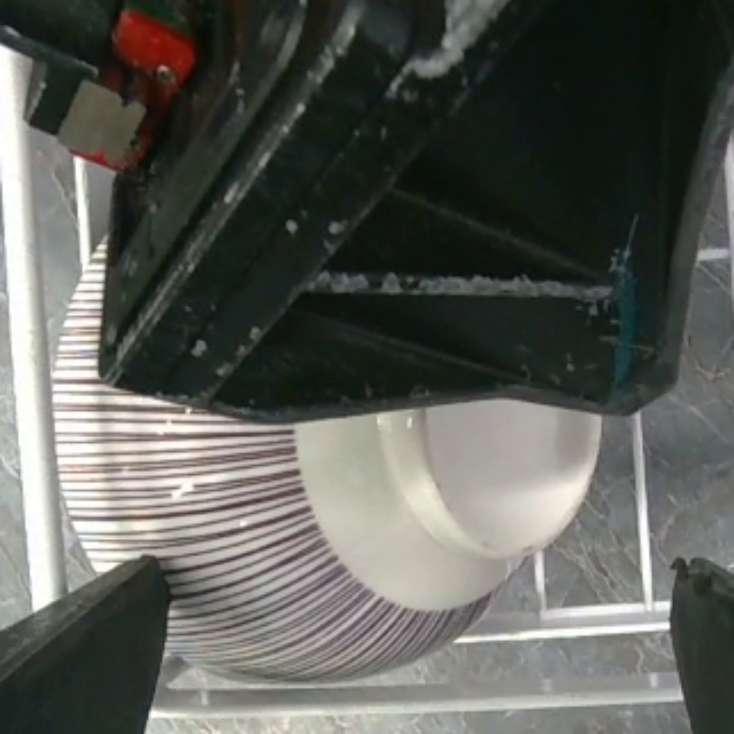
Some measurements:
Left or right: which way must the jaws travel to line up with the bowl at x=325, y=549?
left
